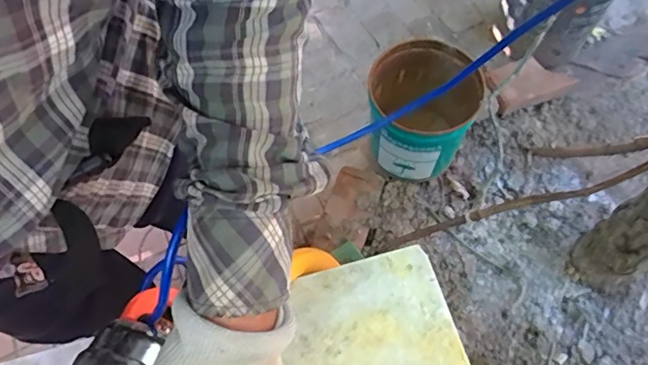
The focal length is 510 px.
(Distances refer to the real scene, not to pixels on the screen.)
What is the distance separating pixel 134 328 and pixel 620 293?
116.9 centimetres

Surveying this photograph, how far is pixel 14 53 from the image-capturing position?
0.219 metres

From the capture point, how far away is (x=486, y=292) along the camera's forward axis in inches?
44.72

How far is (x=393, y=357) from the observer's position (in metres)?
0.455

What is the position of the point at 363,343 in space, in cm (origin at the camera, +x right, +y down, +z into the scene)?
(3.6, 14.6, 46.2)

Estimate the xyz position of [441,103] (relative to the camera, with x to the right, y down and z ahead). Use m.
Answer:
(0.282, -0.191, 1.219)

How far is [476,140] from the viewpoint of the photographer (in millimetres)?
1321

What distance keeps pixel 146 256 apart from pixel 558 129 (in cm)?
113.4

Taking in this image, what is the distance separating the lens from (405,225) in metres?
1.141

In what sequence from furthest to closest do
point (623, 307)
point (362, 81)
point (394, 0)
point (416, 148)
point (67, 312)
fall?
point (394, 0), point (362, 81), point (623, 307), point (416, 148), point (67, 312)

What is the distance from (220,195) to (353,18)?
151.8 centimetres

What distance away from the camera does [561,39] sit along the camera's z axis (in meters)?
1.568

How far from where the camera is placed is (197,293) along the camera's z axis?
0.283 metres

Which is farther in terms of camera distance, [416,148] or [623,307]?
[623,307]

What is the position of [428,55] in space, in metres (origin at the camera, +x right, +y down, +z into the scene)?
(0.226, -0.274, 1.090)

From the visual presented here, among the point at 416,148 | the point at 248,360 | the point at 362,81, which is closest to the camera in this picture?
the point at 248,360

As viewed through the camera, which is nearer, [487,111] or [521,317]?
[521,317]

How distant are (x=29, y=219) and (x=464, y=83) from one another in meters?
0.956

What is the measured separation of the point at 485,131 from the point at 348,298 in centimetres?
96.1

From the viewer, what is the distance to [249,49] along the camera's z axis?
0.894 ft

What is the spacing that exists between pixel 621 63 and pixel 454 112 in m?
0.758

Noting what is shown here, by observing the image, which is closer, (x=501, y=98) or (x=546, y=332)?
(x=546, y=332)

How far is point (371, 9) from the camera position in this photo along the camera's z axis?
1693 mm
